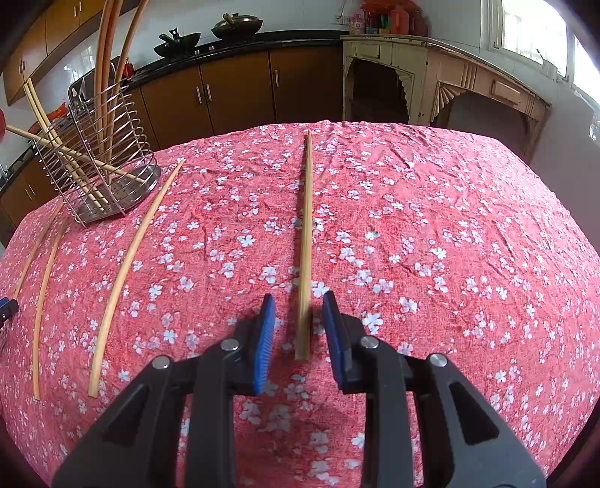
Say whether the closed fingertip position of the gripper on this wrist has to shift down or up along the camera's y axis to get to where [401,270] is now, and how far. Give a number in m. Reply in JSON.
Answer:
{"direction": "up", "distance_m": 0.020}

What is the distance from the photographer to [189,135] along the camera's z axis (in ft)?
3.793

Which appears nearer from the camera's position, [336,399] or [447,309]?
[336,399]

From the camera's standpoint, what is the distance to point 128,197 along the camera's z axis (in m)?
0.196

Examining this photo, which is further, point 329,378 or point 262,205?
point 262,205

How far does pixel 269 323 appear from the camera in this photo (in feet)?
0.326

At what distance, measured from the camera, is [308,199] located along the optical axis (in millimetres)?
186

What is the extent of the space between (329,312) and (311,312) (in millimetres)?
27

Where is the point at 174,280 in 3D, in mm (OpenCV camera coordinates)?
(-86, 25, 141)

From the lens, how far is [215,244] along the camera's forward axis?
0.161 metres

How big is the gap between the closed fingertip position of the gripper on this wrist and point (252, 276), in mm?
37

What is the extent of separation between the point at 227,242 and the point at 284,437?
13.2cm

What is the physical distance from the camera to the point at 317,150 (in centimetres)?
24.6

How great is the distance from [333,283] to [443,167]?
21.4 centimetres

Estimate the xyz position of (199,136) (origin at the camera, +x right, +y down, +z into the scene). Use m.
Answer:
(-0.600, -0.650, 1.181)

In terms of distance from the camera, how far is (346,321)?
0.309 feet

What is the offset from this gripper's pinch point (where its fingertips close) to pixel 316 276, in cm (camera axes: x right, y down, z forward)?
(1.0, -1.7, 1.2)

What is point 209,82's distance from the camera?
0.943 metres

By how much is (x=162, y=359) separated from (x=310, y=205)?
14.9cm

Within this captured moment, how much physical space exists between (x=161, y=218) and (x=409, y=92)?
2.280ft

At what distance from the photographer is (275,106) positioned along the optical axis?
3.742 feet

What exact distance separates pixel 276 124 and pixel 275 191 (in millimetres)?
157

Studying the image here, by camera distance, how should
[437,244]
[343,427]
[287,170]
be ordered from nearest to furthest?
[343,427]
[437,244]
[287,170]

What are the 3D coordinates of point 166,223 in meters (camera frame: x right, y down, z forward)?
(-0.117, -0.019, 0.179)

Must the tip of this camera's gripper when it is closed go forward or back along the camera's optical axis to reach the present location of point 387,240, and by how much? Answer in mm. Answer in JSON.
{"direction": "forward", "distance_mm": 28}

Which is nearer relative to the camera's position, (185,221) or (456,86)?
(185,221)

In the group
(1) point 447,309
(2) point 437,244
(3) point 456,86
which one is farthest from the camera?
(3) point 456,86
